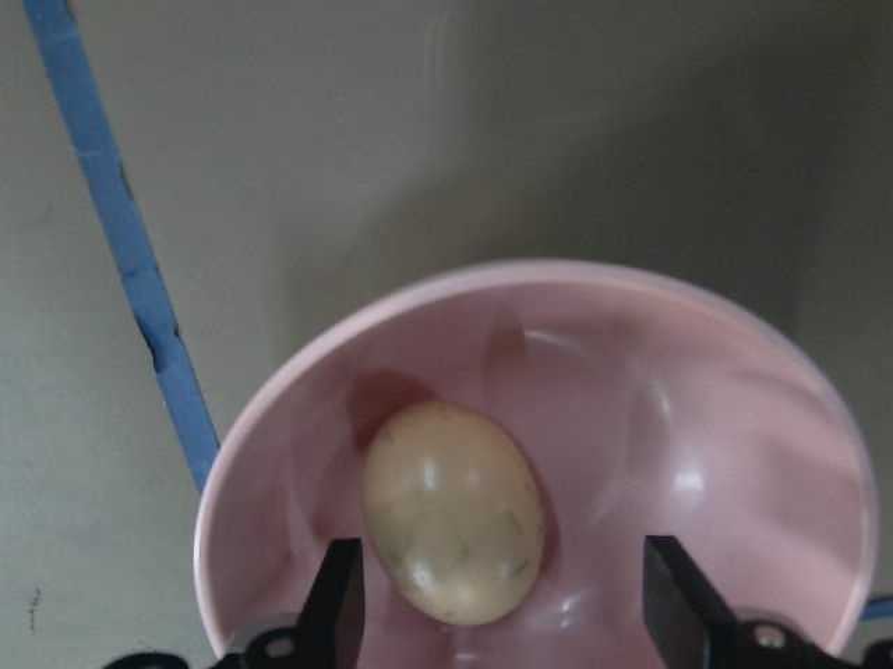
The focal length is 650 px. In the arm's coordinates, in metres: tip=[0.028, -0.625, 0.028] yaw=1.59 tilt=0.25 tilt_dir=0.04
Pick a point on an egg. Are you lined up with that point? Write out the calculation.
Egg: pixel (451, 498)
Where the gripper would land: (500, 568)
Offset right in the picture ~ -0.012 m
Offset up in the picture ~ 0.026 m
Picture right, in the arm's axes = (cos(yaw), sin(yaw)) = (cos(1.59), sin(1.59)) = (-0.019, 1.000)
Picture up, in the arm's axes = (-sin(yaw), cos(yaw)) = (-1.000, -0.019)
Move = offset right * picture right + offset up * picture up = -0.012 * (-0.019, 1.000) + 0.026 * (-1.000, -0.019) = (-0.026, -0.012) m
Target = tip + move = (0.028, -0.625) + (-0.026, -0.012) = (0.002, -0.637) m
Distance to move = sqrt((-0.026)**2 + (-0.012)**2) = 0.029 m
Lined up (within 0.02 m)? 0.029 >= 0.02, so no
